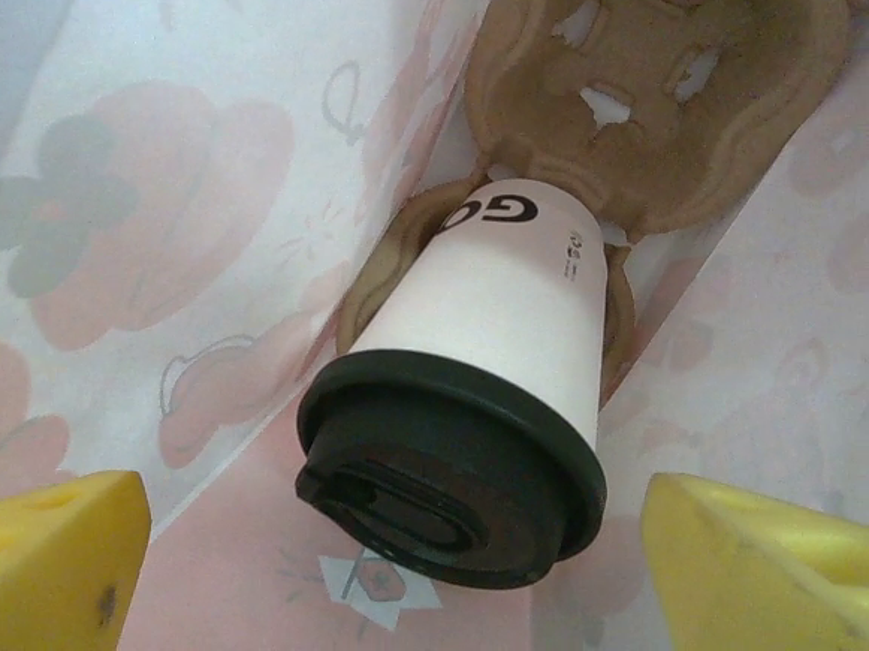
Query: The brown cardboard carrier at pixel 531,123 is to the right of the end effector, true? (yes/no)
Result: yes
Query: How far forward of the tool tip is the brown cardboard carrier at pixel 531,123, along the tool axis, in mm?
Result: 152
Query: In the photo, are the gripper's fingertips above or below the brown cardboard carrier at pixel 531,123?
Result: below
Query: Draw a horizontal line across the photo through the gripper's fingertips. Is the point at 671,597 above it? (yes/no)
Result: no
